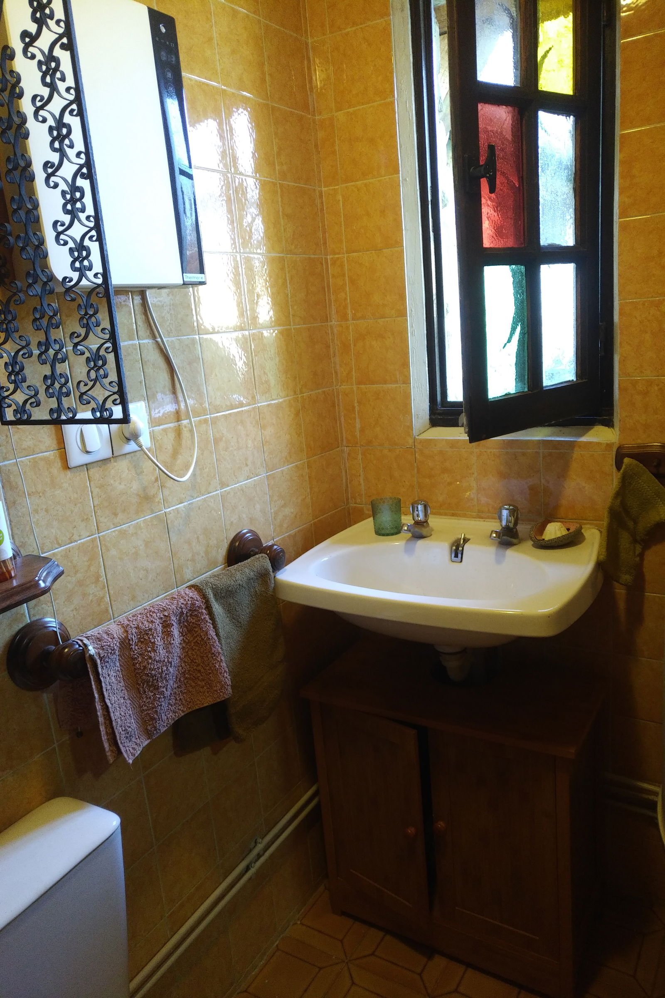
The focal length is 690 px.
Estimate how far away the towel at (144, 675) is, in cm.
113.4
